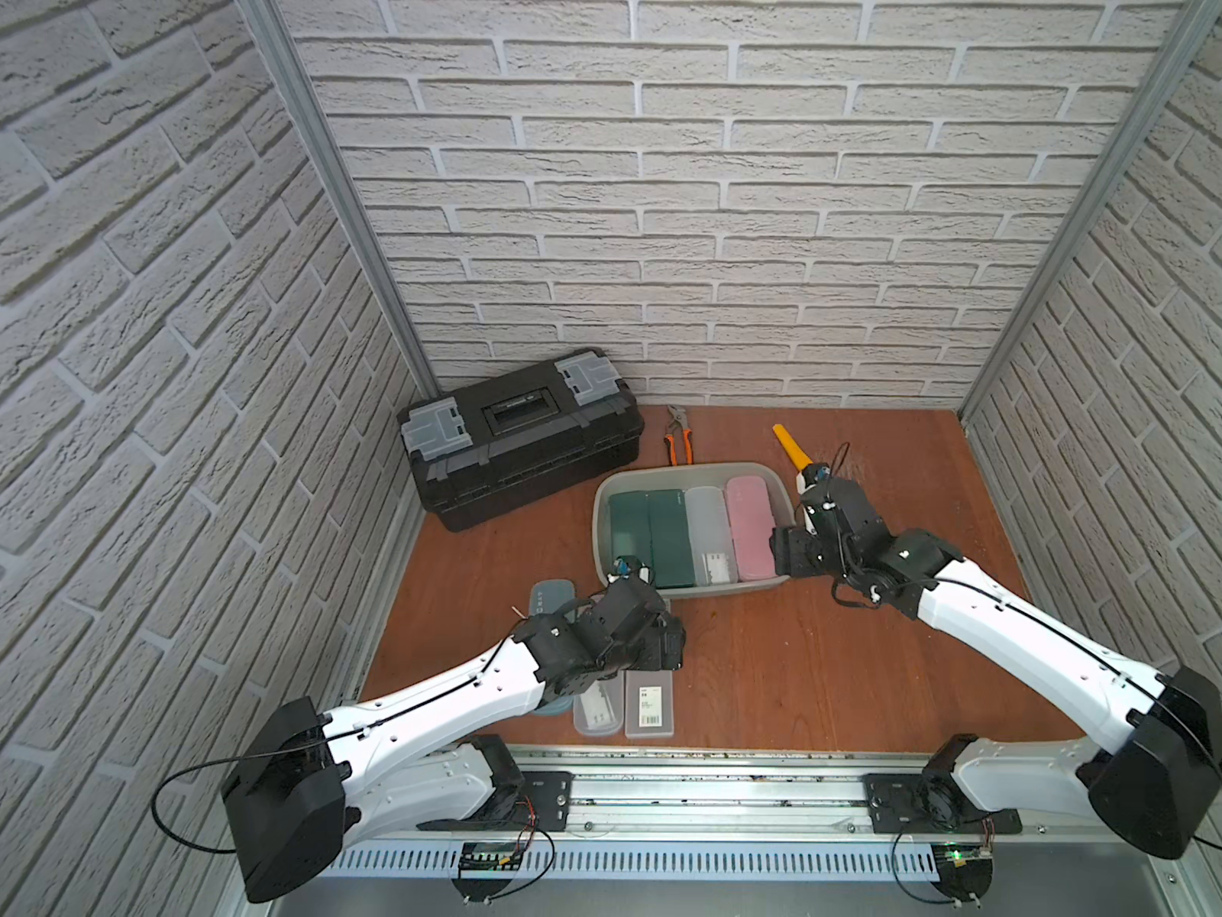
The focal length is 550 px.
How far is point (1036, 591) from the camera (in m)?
1.02
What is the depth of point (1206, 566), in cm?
70.3
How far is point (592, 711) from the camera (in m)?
0.82
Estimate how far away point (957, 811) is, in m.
0.66
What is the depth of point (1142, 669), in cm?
44.1
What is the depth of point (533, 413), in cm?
99.1
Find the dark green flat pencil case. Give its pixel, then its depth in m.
(670, 552), 0.979 m
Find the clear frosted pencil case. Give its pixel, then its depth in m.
(709, 549), 0.999 m
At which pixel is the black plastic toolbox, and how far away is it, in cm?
(483, 455), 93.0 cm
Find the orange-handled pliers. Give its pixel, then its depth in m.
(678, 425), 1.199 m
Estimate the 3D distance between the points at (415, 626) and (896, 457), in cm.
97.0
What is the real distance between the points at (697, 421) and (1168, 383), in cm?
77.9
